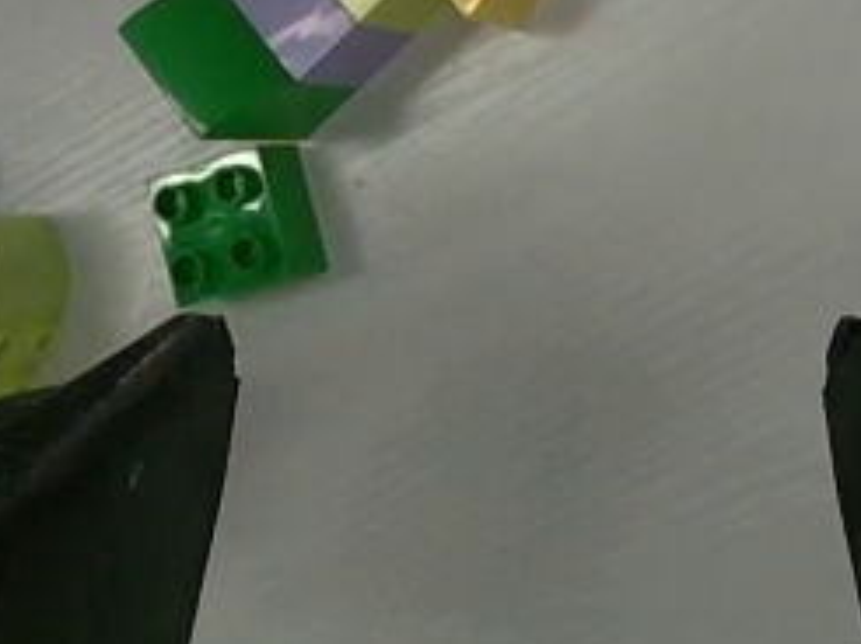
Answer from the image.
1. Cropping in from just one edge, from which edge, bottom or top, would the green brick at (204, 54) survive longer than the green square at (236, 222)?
Bottom.
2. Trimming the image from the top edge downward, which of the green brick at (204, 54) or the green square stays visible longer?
The green square.
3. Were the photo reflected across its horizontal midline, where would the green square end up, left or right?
Left.
